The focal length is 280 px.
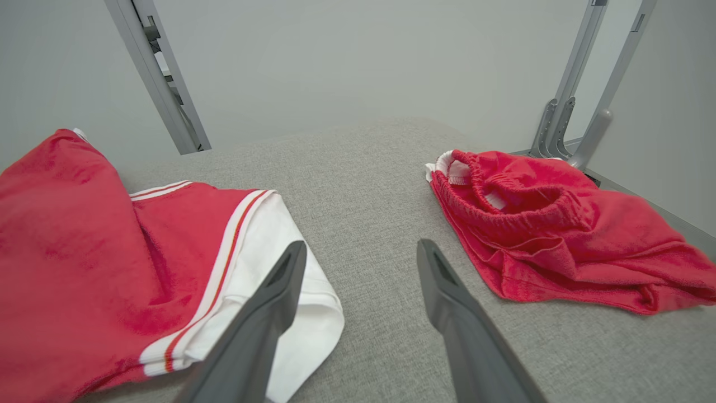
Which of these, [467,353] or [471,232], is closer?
[467,353]

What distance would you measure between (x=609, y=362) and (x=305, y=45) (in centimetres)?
64.7

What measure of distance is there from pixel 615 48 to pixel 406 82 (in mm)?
612

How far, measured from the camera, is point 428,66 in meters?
0.653

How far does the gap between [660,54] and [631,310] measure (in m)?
0.781

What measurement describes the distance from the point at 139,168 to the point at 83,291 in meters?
0.217

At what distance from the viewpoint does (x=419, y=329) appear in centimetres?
15.2

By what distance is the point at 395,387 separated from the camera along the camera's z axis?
13.1 cm

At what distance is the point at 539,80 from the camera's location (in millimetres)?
769

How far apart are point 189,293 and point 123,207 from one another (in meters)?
0.097

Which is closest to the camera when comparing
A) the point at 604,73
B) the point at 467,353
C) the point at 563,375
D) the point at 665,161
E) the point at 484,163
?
the point at 467,353

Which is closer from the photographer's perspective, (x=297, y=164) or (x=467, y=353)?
(x=467, y=353)

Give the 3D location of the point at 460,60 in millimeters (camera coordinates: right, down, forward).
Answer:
(248, -399, 666)

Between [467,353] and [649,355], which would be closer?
[467,353]

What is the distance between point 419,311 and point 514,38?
80.4 centimetres

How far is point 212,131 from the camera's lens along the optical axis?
605mm

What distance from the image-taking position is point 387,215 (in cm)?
22.1

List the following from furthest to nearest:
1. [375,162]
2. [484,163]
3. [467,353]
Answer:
[375,162] > [484,163] > [467,353]

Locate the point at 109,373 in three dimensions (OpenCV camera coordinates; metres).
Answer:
(-0.105, 0.063, 0.111)

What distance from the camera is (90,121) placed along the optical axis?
0.512 m

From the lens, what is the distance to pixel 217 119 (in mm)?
592

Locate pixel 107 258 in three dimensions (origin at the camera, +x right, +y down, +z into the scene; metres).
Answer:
(-0.152, 0.021, 0.162)

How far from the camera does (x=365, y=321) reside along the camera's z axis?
15.4cm
